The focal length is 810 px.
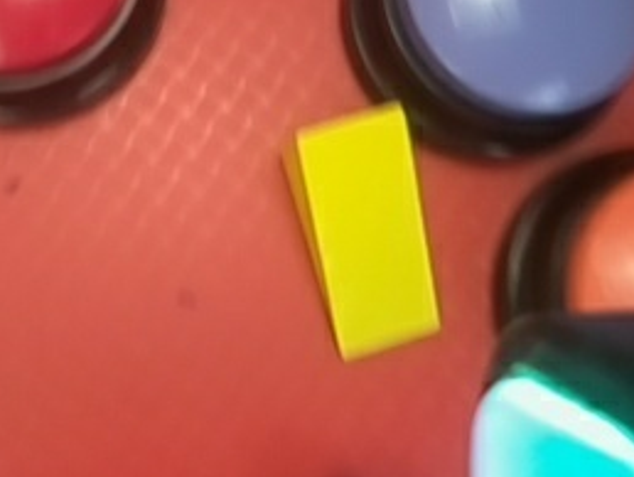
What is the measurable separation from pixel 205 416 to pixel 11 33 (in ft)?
0.388

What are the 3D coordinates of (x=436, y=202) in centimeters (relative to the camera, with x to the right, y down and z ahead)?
(3.6, -1.0, 24.9)

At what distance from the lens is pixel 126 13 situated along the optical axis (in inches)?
8.45

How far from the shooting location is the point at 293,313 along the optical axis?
23.9cm

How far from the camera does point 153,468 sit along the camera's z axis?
0.229 meters

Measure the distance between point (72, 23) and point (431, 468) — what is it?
0.160 m

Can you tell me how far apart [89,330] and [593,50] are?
0.157m

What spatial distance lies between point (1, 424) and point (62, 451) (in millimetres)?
19

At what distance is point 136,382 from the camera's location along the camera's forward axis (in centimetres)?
22.9

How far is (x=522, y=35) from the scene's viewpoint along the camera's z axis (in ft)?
0.708

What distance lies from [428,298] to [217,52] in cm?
9.4

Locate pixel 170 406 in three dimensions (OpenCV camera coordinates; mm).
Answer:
(-41, 48, 231)

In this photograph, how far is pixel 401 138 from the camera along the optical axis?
0.718 feet

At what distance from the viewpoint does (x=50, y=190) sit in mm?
228

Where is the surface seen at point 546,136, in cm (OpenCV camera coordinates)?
(6.5, -2.8, 23.7)

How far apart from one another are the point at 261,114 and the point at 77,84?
56 millimetres

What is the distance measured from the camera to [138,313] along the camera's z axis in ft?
0.756

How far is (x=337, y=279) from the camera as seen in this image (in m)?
0.227
